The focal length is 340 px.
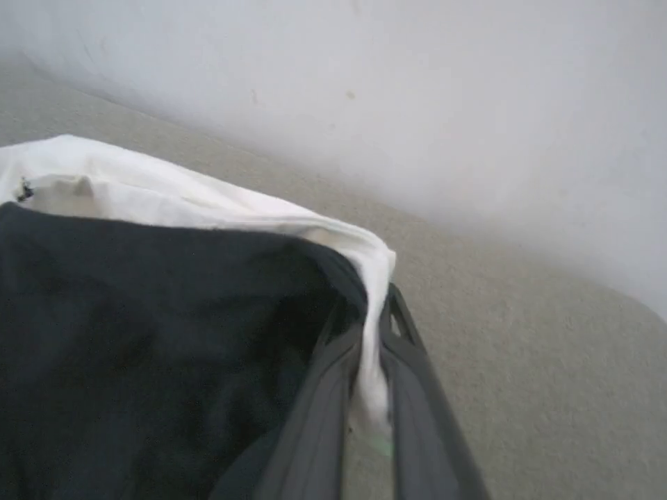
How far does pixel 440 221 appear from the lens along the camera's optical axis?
1.544ft

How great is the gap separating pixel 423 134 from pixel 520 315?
0.722ft

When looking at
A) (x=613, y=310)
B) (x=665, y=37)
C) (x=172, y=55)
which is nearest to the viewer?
(x=665, y=37)

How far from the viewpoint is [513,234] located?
437 mm

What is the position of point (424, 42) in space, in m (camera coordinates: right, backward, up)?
(0.085, -0.313, 0.195)

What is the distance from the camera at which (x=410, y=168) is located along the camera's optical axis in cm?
42.6

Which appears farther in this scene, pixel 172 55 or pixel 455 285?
pixel 172 55

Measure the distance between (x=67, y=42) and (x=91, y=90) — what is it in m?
0.071

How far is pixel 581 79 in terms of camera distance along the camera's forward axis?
0.278 m

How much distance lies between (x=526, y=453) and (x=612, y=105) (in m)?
0.304

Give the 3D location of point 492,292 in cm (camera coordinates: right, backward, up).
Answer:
(14.8, -31.0, -4.0)

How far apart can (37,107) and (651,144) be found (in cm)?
63.5

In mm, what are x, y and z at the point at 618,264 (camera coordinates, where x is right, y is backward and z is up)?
(366, -404, -20)

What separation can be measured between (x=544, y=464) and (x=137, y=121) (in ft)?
1.631

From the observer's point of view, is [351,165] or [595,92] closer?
[595,92]

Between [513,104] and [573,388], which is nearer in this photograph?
[573,388]

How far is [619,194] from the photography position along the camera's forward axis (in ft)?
1.107

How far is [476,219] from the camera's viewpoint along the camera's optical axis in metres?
0.443

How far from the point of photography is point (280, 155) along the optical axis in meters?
0.497

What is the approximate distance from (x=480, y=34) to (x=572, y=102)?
0.107 m

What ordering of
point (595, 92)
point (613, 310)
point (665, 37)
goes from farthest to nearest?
point (613, 310) → point (595, 92) → point (665, 37)

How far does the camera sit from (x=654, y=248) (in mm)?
365

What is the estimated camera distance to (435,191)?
1.427 ft
